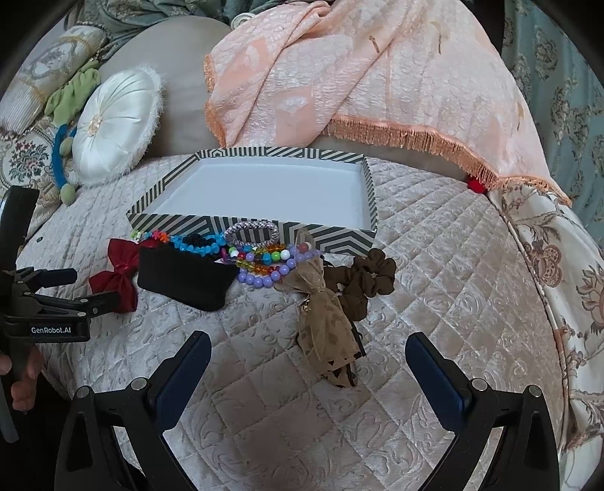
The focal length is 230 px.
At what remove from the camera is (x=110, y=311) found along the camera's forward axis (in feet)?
0.505

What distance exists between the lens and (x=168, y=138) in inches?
20.92

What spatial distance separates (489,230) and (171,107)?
0.814 m

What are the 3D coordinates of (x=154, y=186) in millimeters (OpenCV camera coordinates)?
(-239, -130, 299)

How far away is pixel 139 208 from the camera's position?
0.899 feet

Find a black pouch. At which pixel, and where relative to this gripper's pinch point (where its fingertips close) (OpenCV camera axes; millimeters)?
(185, 274), offset (-104, -32, 54)

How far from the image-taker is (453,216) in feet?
1.027

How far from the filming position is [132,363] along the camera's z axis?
150 millimetres

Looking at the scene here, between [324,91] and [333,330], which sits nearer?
[333,330]

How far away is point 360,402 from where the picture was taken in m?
0.142

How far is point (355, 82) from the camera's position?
34.9cm

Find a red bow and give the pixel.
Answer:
(117, 274)

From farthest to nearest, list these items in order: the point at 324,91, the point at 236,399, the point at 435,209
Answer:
the point at 324,91, the point at 435,209, the point at 236,399

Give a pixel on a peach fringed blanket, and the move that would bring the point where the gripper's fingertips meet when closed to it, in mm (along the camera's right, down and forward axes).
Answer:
(359,76), offset (109, -422, 209)

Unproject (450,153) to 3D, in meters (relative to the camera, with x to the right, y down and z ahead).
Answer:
(0.324, -0.255, 0.396)

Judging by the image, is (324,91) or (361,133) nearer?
(324,91)

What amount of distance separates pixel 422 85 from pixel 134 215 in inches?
22.38

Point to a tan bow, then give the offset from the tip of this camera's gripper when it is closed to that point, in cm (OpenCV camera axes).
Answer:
(325, 321), offset (1.3, 0.0, 2.7)

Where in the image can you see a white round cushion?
(117, 125)

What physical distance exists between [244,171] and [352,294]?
0.314 meters

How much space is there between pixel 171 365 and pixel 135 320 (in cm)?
15.4

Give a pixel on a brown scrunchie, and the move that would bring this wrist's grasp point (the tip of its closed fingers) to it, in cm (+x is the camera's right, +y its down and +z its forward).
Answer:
[366, 280], offset (5.1, -2.7, 5.9)

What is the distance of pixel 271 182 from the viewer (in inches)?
13.96
